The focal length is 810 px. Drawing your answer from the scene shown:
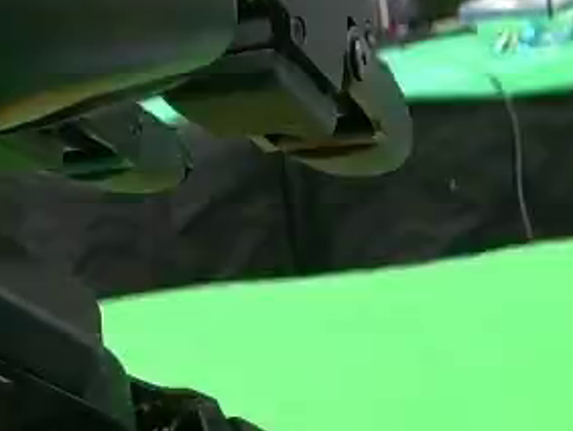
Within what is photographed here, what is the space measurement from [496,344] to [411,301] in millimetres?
81

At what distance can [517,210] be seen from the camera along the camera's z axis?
2.807ft

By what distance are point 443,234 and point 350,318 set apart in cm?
41.9

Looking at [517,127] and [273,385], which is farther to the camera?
[517,127]

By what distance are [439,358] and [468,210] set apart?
48.2 cm

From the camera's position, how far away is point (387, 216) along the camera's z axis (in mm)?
853

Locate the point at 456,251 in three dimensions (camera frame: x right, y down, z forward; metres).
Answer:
(0.180, 0.039, 0.862)

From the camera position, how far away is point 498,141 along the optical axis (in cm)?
84.0

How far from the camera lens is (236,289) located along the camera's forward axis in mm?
544

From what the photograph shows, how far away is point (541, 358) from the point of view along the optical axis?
0.374 m

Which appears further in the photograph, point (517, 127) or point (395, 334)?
point (517, 127)

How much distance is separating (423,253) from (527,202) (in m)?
0.120

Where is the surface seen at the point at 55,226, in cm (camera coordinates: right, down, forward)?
(-24.5, 1.2, 84.5)

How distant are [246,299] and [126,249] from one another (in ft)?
1.196

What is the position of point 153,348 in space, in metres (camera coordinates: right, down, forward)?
(-0.079, 0.080, 0.470)

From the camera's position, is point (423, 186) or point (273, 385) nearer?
point (273, 385)

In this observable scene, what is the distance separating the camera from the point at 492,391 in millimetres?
350

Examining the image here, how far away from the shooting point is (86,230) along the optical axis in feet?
2.786

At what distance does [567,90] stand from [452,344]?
19.94 inches

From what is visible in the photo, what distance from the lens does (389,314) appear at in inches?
18.10

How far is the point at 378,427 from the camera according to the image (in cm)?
33.6
